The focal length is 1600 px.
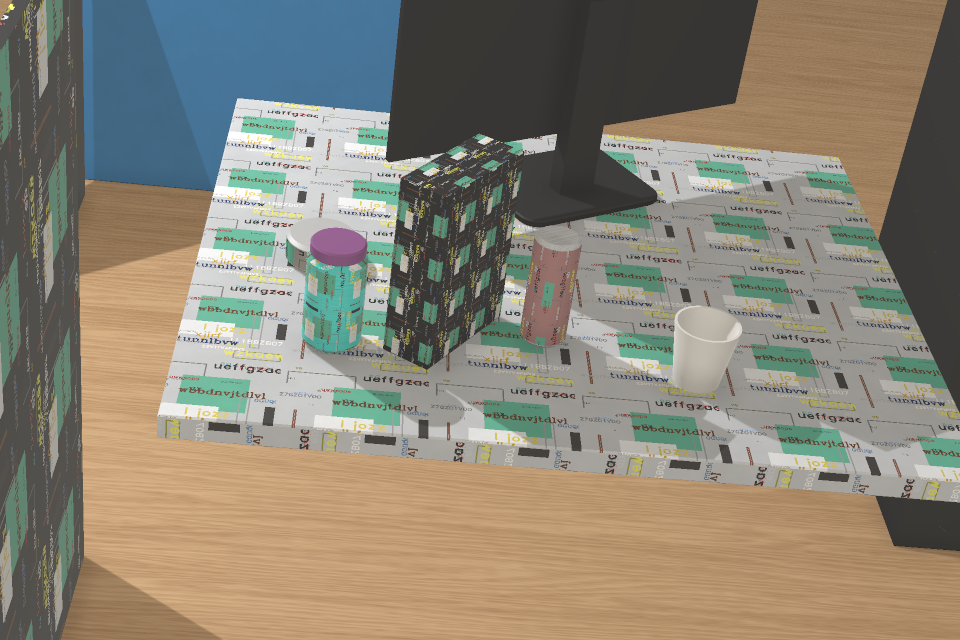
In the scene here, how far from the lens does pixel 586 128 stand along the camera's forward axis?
2083mm

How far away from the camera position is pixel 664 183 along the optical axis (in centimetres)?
220.6

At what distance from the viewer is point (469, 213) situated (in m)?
1.691

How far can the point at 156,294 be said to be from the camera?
136.21 inches

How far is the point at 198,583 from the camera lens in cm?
271.2

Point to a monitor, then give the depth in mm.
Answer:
(560, 85), 2056 mm

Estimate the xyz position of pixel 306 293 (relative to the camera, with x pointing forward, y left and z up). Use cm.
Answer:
(173.0, 18.8, 2.9)

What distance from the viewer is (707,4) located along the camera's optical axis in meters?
2.123

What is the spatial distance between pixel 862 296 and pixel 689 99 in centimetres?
38.6

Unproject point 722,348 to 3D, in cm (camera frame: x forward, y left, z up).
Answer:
(173.4, -26.3, -3.1)

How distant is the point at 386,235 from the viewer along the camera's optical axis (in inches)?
78.41

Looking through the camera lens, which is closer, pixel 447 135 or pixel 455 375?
pixel 455 375

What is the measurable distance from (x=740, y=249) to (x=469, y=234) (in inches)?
19.74

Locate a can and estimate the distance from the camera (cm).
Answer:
(550, 286), 176.9 cm

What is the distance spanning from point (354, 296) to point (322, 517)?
4.090ft

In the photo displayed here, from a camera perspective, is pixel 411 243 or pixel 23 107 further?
pixel 23 107

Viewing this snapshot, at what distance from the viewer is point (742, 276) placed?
6.598 feet

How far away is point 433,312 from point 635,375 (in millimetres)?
248

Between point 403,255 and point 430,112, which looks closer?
point 403,255
